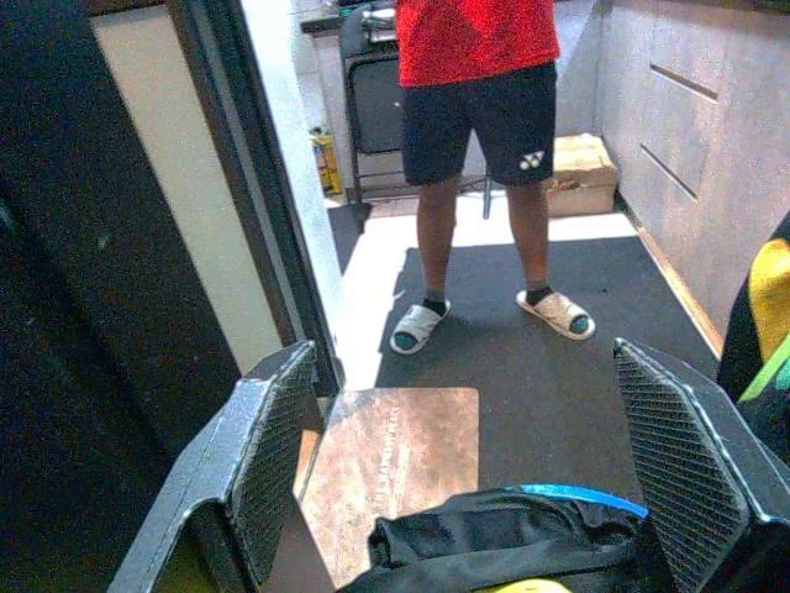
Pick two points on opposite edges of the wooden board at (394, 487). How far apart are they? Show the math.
Real span: about 36.1 cm
Endpoints: (307, 487), (477, 487)
Span in the image = 477 - 307 = 170 px
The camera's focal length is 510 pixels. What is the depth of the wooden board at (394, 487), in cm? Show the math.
Distance = focal length * real span / span in the image = 510 * 36.1 / 170 = 108.3 cm
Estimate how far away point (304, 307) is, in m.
1.175
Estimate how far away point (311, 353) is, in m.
0.114
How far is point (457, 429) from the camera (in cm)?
118.0
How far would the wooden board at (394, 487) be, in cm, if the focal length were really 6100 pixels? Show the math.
Distance = focal length * real span / span in the image = 6100 * 36.1 / 170 = 1295.4 cm
